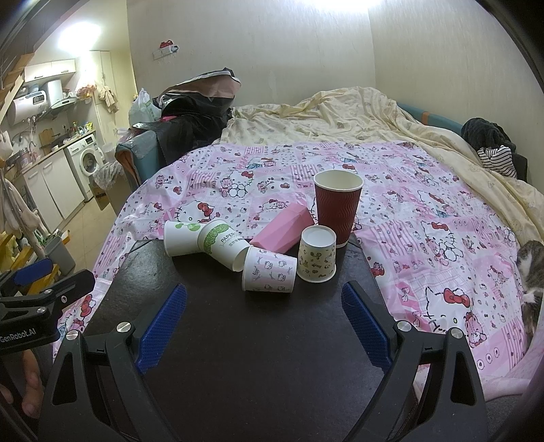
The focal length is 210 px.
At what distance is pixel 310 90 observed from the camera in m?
1.40

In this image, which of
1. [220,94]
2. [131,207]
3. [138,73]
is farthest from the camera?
[138,73]

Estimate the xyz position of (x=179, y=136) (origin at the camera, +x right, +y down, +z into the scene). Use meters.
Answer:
(-0.393, -0.419, 0.857)

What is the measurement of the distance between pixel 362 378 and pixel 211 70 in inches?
73.72

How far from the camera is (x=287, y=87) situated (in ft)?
4.58

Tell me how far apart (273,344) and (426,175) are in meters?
0.72

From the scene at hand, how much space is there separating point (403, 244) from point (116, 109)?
11.704ft

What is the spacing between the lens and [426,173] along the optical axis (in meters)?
0.57

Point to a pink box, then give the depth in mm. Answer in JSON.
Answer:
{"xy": [282, 232], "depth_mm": 352}

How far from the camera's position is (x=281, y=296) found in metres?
0.30

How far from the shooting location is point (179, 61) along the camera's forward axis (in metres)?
1.20

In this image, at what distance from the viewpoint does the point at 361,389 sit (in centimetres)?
17.1

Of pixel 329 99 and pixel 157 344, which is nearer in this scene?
pixel 157 344

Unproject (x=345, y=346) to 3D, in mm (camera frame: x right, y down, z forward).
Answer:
(106, 157, 226)

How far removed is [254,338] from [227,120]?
4.609 ft

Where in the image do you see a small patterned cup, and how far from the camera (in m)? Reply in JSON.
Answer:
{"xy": [317, 254], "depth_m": 0.293}

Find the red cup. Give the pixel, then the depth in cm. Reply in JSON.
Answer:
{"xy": [338, 206], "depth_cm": 31.7}

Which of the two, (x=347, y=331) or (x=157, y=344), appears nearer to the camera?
(x=157, y=344)

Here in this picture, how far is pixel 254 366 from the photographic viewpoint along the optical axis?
0.710ft

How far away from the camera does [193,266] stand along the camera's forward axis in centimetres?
36.3
